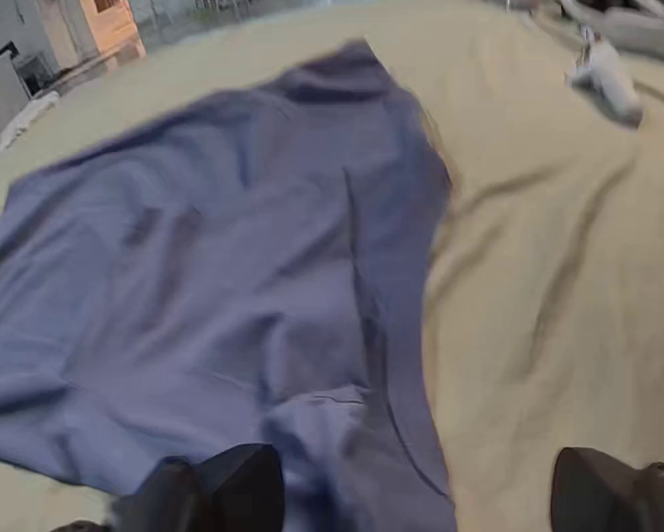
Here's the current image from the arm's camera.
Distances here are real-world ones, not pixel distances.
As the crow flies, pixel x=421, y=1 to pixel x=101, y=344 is 33.5 inches.
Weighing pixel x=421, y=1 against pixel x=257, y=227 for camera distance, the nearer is pixel x=257, y=227.
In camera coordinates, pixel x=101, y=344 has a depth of 8.6 inches.
